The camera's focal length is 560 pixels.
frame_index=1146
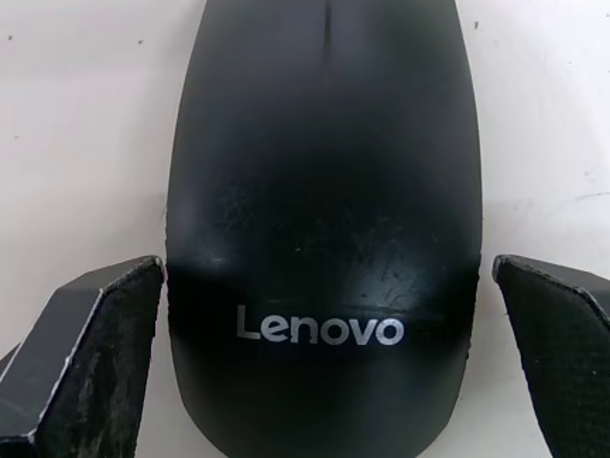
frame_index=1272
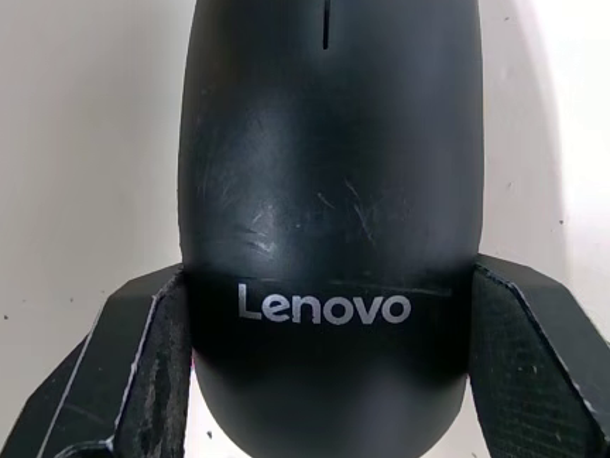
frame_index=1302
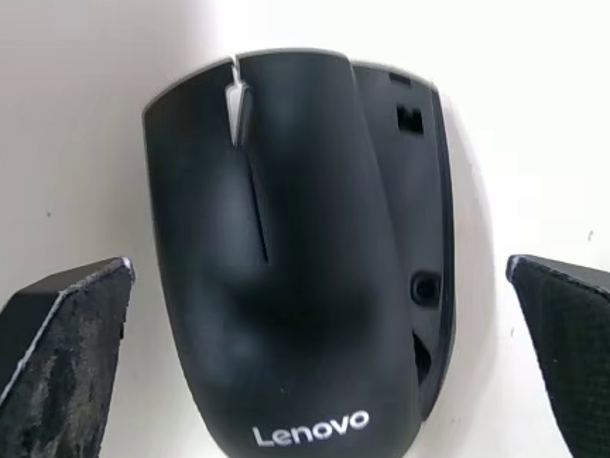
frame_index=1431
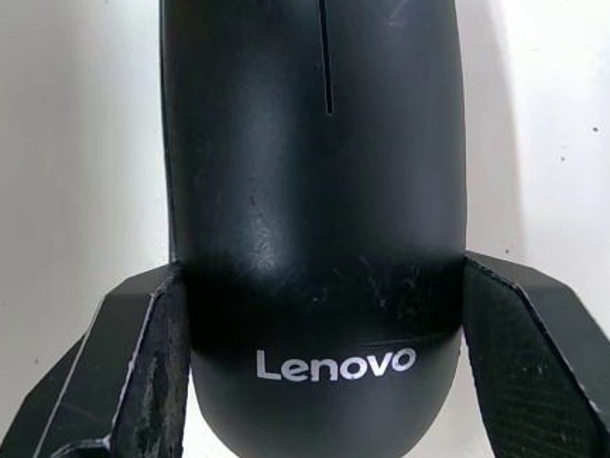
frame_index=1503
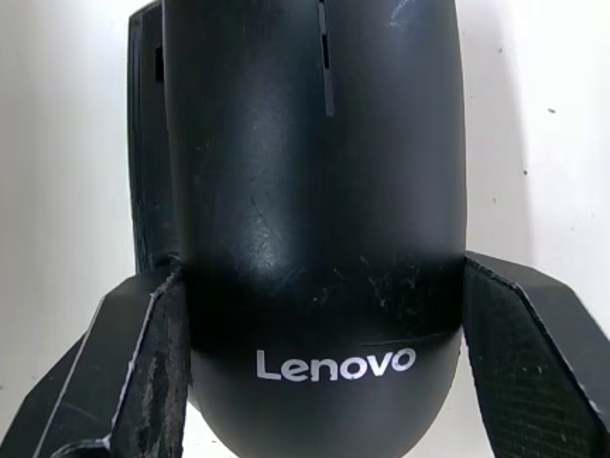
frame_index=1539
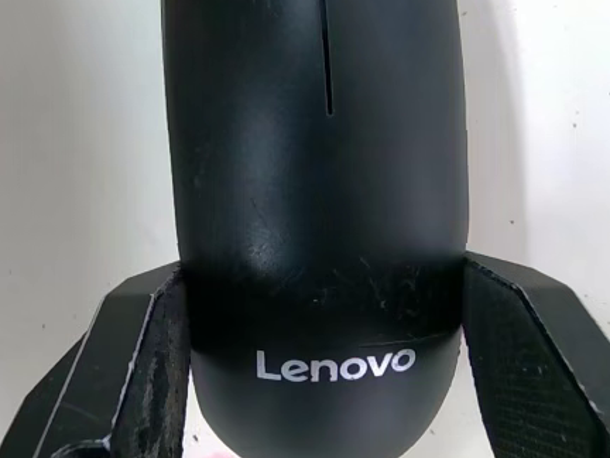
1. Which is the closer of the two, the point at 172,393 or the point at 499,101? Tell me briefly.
It looks like the point at 172,393 is nearer.
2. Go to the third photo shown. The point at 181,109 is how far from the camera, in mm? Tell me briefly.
It's about 130 millimetres away.
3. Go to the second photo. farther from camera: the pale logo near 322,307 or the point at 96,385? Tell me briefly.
the pale logo near 322,307
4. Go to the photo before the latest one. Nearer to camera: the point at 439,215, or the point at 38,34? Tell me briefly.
The closer one is the point at 439,215.
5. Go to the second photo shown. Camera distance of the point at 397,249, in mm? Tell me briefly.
83 millimetres from the camera.
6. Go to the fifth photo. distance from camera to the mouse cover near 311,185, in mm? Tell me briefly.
Somewhere near 83 millimetres.
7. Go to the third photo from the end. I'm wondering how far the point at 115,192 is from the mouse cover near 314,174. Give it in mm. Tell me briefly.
Somewhere around 53 millimetres.
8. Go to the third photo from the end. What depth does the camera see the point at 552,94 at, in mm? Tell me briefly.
Close to 127 millimetres.
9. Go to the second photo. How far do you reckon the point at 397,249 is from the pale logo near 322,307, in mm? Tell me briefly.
They're about 14 millimetres apart.
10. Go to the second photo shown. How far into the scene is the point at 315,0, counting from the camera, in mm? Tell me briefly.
Maybe 89 millimetres.
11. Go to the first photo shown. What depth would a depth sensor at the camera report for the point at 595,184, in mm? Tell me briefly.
Depth: 114 millimetres.
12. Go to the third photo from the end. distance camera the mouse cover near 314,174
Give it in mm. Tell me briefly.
It's 85 millimetres away.
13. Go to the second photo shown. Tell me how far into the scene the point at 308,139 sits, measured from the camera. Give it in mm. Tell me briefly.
I'd say 85 millimetres.
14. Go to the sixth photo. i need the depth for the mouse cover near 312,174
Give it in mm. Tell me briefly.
Depth: 91 millimetres.
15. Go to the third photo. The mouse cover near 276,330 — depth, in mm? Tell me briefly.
Depth: 112 millimetres.
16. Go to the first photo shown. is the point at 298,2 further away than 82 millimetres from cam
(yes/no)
Yes
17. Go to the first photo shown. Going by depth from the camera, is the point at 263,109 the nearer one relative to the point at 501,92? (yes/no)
Yes
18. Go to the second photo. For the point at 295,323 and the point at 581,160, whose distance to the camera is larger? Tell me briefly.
The point at 581,160 is further away.
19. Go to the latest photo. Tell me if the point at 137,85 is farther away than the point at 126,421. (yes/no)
Yes
